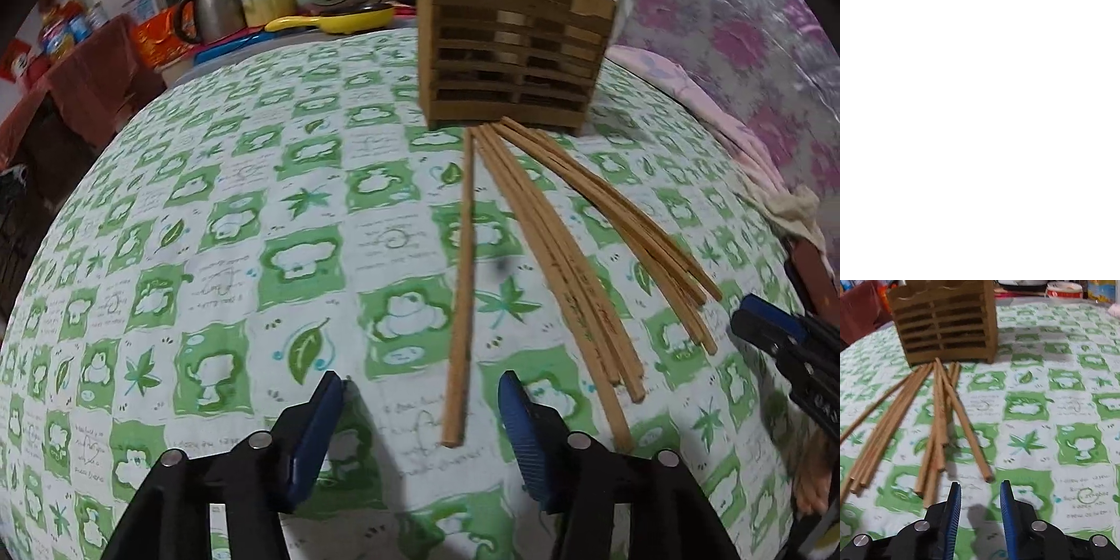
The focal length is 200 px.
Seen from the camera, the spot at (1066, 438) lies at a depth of 15.8 centimetres.
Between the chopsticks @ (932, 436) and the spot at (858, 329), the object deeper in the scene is the spot at (858, 329).
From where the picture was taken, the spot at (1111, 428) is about 15.5 centimetres away.
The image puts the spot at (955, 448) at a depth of 17.1 centimetres.
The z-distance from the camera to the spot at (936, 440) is 17.5 centimetres.
